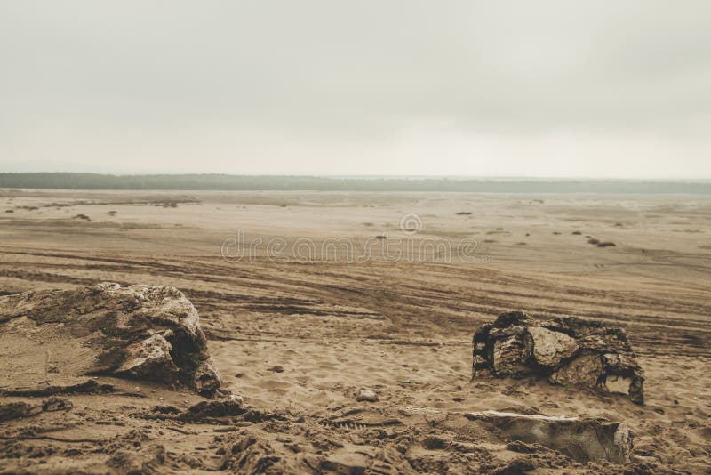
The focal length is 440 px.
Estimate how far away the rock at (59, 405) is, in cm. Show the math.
Edge pixels: (41, 405), (72, 403)
True span ≈ 23.0 cm
Span in pixels = √((72 − 41)² + (405 − 403)²) = 31 px
Distance from the camera = focal length × true span ÷ span in pixels = 440 × 23.0 ÷ 31 = 326.5 cm
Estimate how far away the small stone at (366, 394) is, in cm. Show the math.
Edge pixels: (355, 394), (378, 396)
True span ≈ 26.3 cm
Span in pixels = √((378 − 355)² + (396 − 394)²) = 23 px
Distance from the camera = focal length × true span ÷ span in pixels = 440 × 26.3 ÷ 23 = 503.1 cm
